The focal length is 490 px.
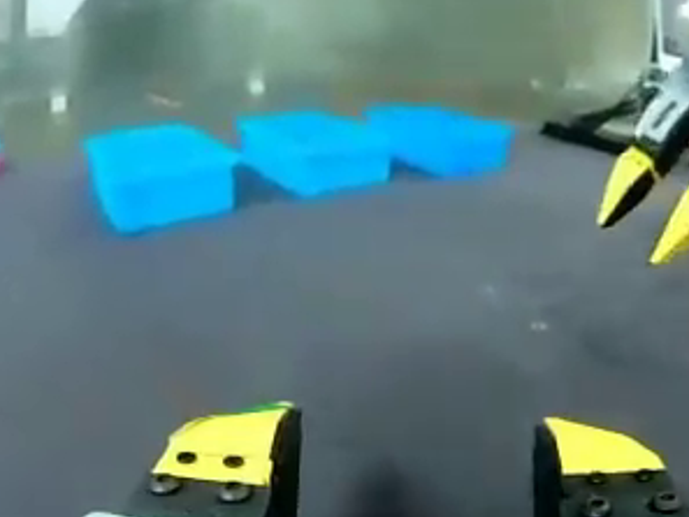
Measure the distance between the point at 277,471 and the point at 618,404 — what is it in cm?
19.4

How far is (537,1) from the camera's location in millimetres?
876

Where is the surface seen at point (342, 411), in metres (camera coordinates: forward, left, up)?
(0.218, 0.003, -0.070)

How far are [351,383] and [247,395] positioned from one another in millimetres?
51

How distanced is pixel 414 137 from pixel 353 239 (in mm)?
224

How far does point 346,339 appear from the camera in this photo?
0.879ft

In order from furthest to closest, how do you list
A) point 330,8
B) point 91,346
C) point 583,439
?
point 330,8 → point 91,346 → point 583,439

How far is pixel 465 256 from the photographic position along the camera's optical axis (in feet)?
1.196

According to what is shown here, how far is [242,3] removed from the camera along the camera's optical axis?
0.620 m

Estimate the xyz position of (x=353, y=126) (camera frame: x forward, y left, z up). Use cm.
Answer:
(55.1, -0.9, 15.1)

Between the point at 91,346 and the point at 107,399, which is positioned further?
the point at 91,346

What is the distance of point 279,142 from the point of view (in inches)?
18.22

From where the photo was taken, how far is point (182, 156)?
0.454m

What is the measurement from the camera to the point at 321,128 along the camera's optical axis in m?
0.583

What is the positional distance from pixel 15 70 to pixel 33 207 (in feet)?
0.778

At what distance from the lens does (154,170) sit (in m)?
0.370

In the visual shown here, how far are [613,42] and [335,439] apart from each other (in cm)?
128.1

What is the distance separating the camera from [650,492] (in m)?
0.066

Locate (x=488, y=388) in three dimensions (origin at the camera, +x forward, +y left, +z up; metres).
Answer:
(0.230, -0.069, -0.065)

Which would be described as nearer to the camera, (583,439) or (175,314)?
(583,439)

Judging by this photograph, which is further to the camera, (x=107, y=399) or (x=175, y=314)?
(x=175, y=314)

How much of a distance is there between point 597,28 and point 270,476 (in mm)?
1271

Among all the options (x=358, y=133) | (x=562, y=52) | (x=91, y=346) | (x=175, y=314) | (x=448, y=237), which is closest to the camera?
(x=91, y=346)
